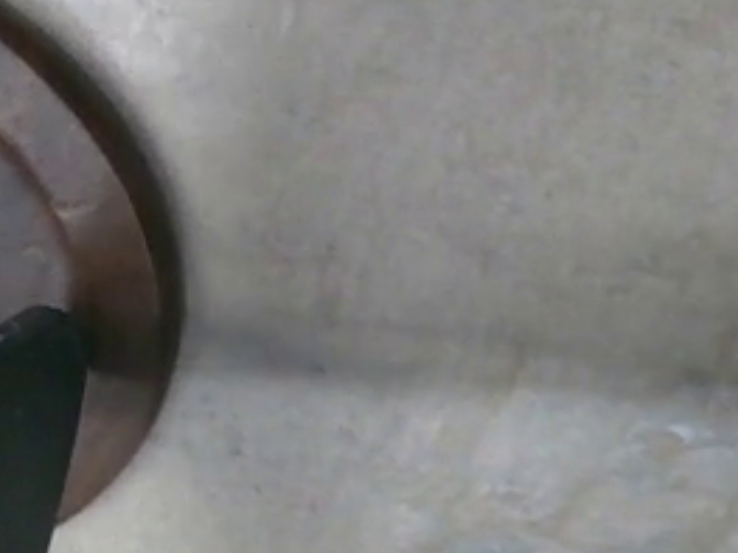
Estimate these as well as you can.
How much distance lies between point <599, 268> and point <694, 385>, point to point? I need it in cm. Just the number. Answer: 2.2
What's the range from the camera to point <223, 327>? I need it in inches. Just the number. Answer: 6.4
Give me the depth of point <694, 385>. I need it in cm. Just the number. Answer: 15.8
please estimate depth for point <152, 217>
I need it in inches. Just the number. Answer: 6.0
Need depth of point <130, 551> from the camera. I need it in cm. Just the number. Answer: 18.3
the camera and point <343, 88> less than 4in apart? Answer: No
